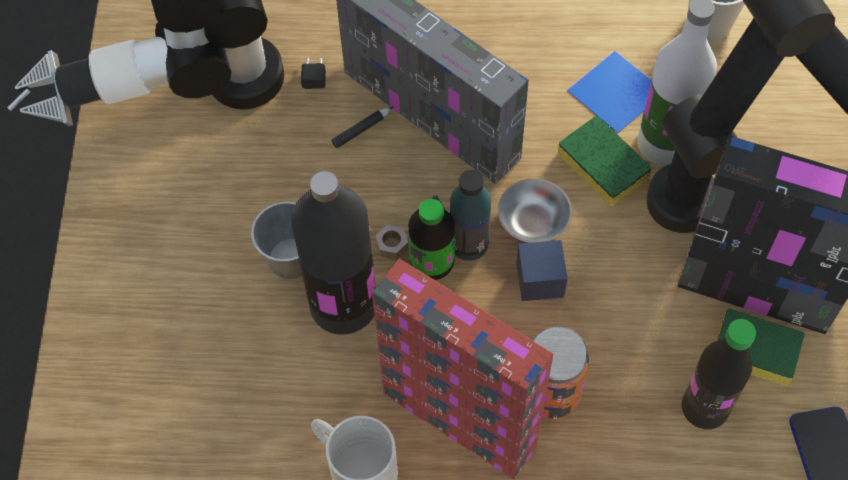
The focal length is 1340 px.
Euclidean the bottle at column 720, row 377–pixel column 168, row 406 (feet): 2
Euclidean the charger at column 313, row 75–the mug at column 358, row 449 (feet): 2
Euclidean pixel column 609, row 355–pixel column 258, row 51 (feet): 2
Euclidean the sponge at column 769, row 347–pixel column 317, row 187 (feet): 2
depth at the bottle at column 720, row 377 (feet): 5
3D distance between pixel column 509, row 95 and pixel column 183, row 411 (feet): 2
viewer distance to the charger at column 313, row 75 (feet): 6
